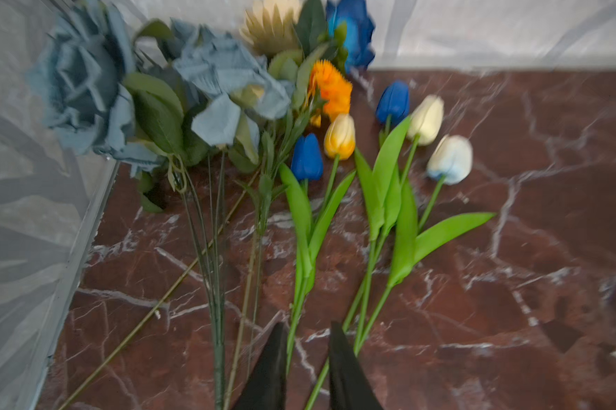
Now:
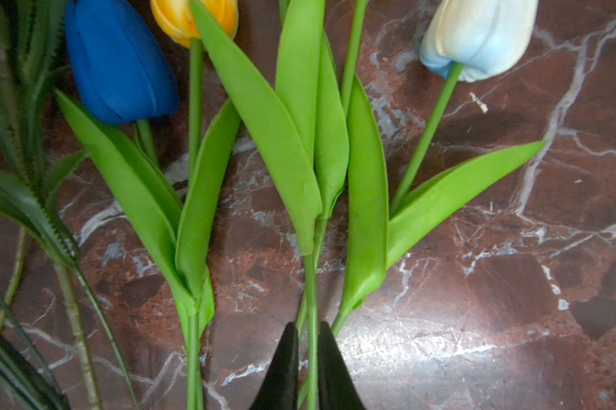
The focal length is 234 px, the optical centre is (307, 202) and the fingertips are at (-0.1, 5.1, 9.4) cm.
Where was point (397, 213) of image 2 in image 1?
[420, 233]
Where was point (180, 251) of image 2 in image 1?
[312, 239]
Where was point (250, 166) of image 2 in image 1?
[346, 209]
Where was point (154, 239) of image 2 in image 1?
[304, 229]
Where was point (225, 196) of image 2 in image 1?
[332, 221]
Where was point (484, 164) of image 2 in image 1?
[465, 220]
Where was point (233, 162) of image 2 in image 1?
[339, 206]
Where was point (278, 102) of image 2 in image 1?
[373, 176]
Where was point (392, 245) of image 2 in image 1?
[417, 250]
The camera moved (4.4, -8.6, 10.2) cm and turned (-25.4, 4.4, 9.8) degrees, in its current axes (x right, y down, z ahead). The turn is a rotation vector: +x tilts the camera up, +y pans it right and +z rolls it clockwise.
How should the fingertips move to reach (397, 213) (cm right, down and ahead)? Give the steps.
In image 1: (420, 233)
Lens distortion: small
Without the rotation = (420, 233) rotated by (25.4, -4.4, -9.8) degrees = (399, 109)
Disparity in y = 109 − 213 = -104 px
Pixels from centre = 109 − 202 = -93 px
Depth = (focal length × move down − pixels from centre × move ahead) ÷ disparity = (234 × (-8.6) − (-93) × 10.2) ÷ (-104) = (-2012.4 − (-948.6)) ÷ (-104) = -1063.8 ÷ (-104) = 10.2 cm
Right of the camera = (x − centre x) × depth ÷ focal length = (397 − 307) × 10.2 ÷ 234 = 3.9 cm
Down from the camera = (y − centre y) × depth ÷ focal length = (213 − 202) × 10.2 ÷ 234 = 0.5 cm
Offset = (right, down, depth) − fingertips = (3.9, 0.5, 10.2) − (-0.1, 5.1, 9.4) = (4.0, -4.6, 0.8) cm
Between the fingers? no
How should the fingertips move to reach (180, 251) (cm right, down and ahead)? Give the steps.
In image 1: (312, 239)
Lens distortion: small
Without the rotation = (312, 239) rotated by (25.4, -4.4, -9.8) degrees = (291, 134)
Disparity in y = 134 − 251 = -117 px
Pixels from centre = 134 − 202 = -68 px
Depth = (focal length × move down − pixels from centre × move ahead) ÷ disparity = (234 × (-8.6) − (-68) × 10.2) ÷ (-117) = (-2012.4 − (-693.6)) ÷ (-117) = -1318.8 ÷ (-117) = 11.3 cm
Right of the camera ≈ -6.1 cm
Down from the camera ≈ 2.2 cm
Offset = (right, down, depth) − fingertips = (-6.1, 2.2, 11.3) − (-0.1, 5.1, 9.4) = (-6.0, -2.9, 1.9) cm
Between the fingers? no
